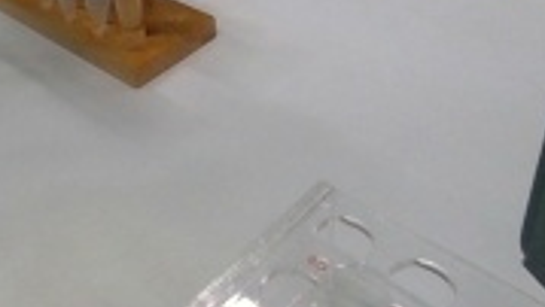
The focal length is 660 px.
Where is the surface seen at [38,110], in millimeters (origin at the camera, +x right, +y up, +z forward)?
(-132, 23, 357)

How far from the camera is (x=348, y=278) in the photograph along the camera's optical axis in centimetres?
19.3

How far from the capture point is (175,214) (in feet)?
0.992

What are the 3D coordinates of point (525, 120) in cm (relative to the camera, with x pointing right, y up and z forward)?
(11.6, 1.7, 34.2)

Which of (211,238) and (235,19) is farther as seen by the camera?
(235,19)

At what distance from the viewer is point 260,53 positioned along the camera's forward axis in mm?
390

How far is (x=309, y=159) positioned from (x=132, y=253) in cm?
9.6

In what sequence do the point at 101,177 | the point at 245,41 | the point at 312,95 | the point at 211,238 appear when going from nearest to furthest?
the point at 211,238
the point at 101,177
the point at 312,95
the point at 245,41

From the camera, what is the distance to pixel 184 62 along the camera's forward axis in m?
0.386

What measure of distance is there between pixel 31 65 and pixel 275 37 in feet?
0.495

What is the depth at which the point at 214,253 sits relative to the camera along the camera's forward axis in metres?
0.286

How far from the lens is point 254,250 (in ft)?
0.643

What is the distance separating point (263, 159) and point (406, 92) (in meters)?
0.087

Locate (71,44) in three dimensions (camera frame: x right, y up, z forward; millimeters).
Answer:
(-124, 68, 394)

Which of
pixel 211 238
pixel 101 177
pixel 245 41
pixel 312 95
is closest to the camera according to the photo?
pixel 211 238

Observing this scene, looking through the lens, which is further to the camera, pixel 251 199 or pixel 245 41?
pixel 245 41

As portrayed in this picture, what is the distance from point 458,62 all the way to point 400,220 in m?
0.118

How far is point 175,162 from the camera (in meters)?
0.326

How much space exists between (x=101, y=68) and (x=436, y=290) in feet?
0.835

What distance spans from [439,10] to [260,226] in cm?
19.6

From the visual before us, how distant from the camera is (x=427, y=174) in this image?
12.47 inches

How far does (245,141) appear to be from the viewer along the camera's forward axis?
336 millimetres

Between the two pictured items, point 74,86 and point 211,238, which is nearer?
point 211,238
